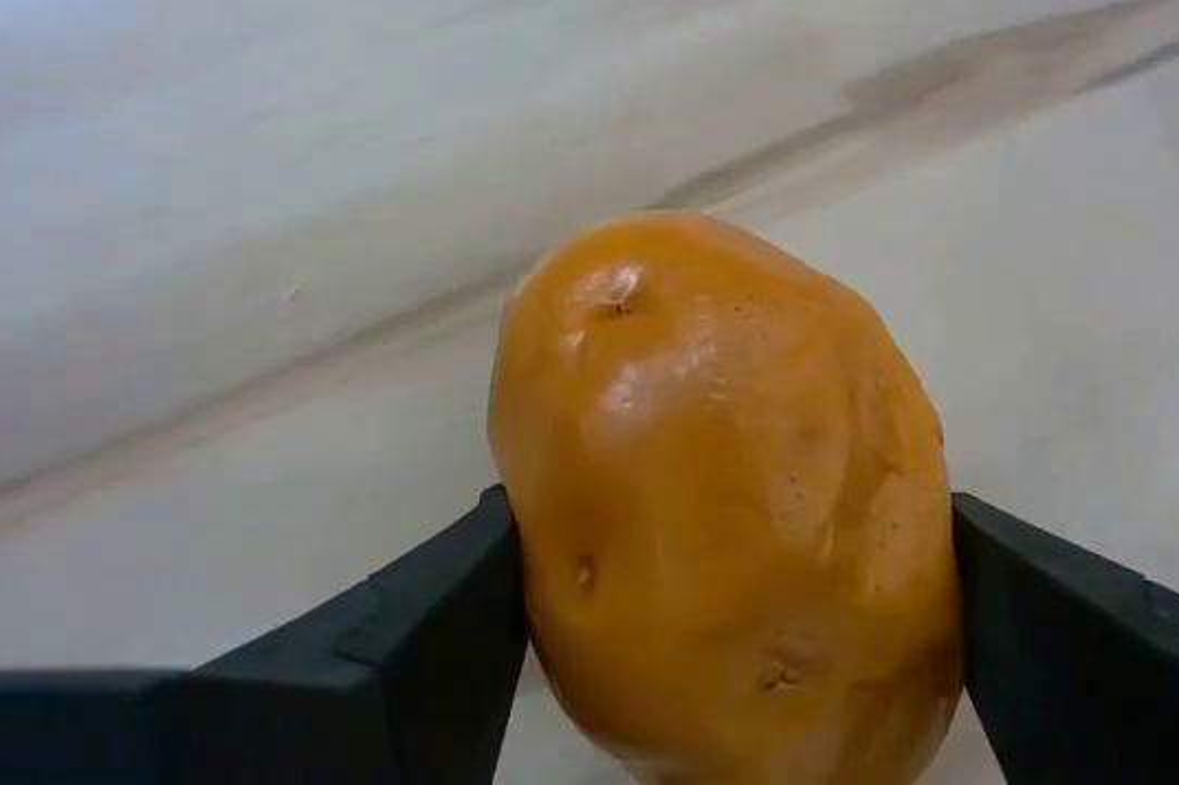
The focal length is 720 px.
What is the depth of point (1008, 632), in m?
0.086
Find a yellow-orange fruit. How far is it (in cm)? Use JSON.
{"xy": [715, 434], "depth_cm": 8.3}
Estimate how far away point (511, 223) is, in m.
0.152
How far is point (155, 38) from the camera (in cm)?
15.4
